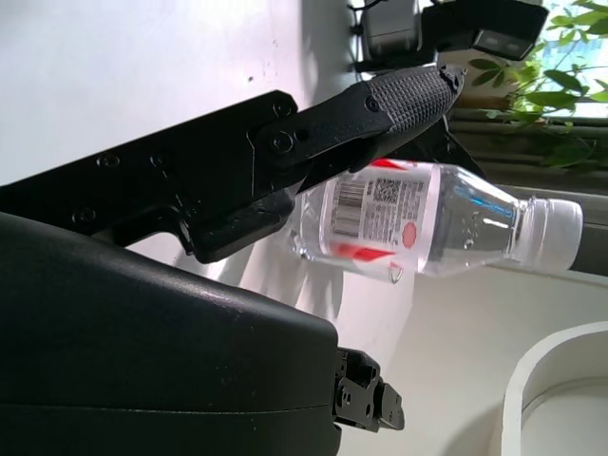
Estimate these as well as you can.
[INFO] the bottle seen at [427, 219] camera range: 15.6 cm
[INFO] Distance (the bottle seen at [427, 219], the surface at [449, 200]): 1.2 cm
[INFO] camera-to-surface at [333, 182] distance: 17.2 cm
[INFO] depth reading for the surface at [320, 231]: 17.9 cm
